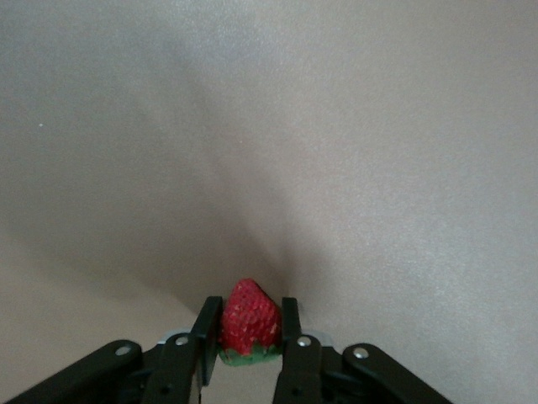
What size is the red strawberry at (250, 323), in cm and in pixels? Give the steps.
Actual size ~ 3.7 cm
Endpoints: (250, 279), (250, 364)
Size in pixels = 364 - 279 = 85 px
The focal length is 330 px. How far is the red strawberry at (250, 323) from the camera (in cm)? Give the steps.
Distance = focal length * actual size / size in pixels = 330 * 3.7 / 85 = 14.4 cm
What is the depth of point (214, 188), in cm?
15.2
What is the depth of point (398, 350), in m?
0.161
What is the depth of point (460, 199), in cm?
14.8
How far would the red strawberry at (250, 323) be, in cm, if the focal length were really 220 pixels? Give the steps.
Distance = focal length * actual size / size in pixels = 220 * 3.7 / 85 = 9.6 cm
